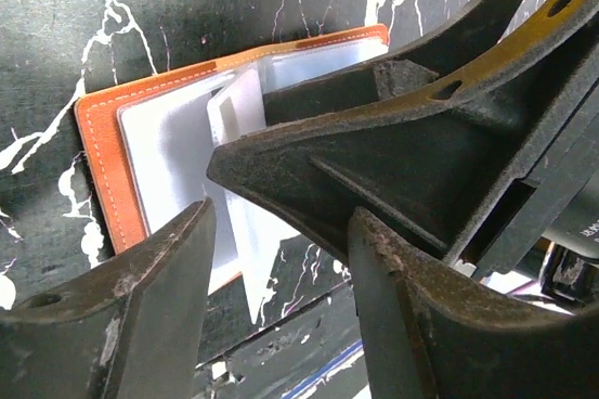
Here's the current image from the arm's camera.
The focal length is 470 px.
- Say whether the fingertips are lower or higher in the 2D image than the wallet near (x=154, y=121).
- In the 2D image, the fingertips appear lower than the wallet near (x=154, y=121).
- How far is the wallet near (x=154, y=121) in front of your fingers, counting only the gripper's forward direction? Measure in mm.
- The wallet near (x=154, y=121) is 38 millimeters ahead.
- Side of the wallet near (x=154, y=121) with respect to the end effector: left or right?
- Left!
